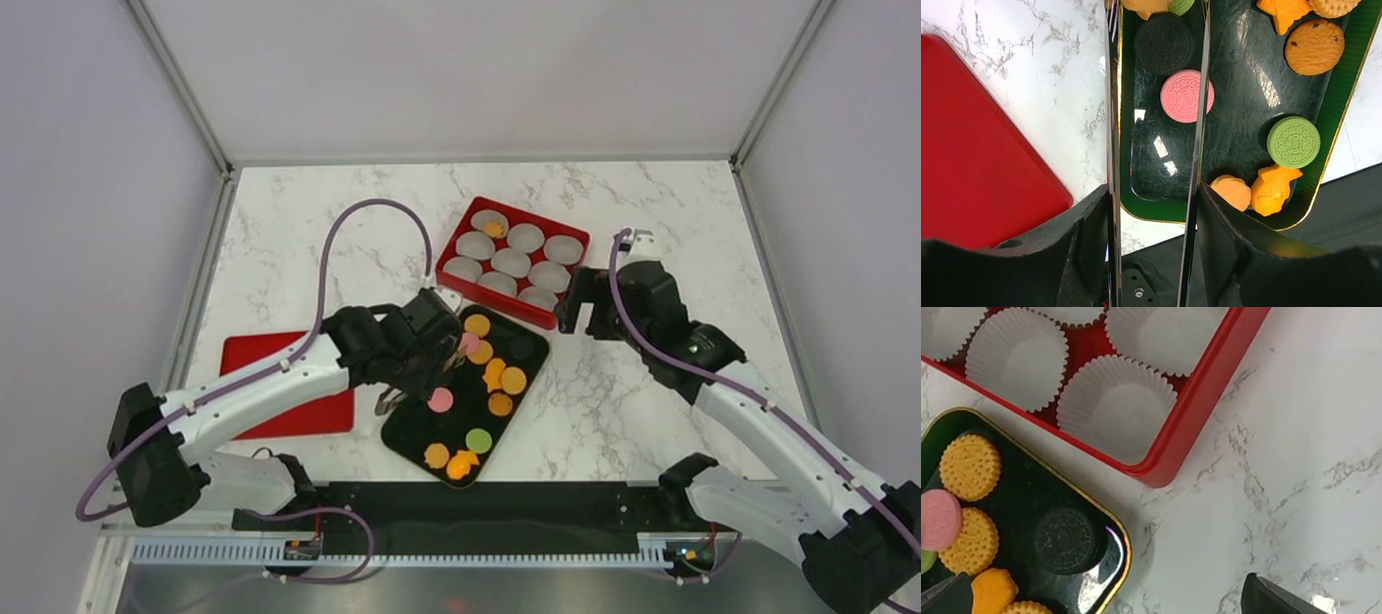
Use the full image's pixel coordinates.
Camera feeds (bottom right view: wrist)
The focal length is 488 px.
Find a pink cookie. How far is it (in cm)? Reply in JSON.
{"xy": [936, 521], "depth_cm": 34.1}
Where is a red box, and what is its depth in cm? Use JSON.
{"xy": [1237, 345], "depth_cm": 27.9}
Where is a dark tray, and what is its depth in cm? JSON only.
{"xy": [1113, 582], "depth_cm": 31.7}
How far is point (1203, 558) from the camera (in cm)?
30.5
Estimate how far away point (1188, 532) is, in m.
0.309
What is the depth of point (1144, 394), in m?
0.308
